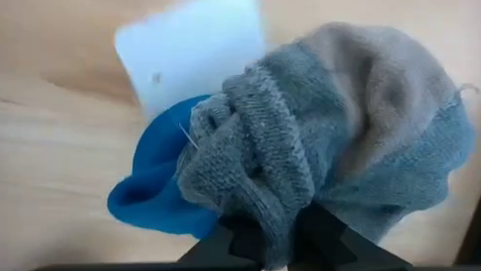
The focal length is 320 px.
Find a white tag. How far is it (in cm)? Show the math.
Location: (193, 45)
Edges: (131, 77), (259, 17)
Size in the image = √((259 − 131)² + (77 − 17)²) = 141 px
Physical size ≈ 5.3 cm
Distance = focal length × physical size / size in the image = 320 × 5.3 / 141 = 12.0 cm
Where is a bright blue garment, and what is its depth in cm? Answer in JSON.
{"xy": [151, 208], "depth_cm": 10.8}
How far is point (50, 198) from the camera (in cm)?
13.1
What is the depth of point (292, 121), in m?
0.09
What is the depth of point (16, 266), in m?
0.14
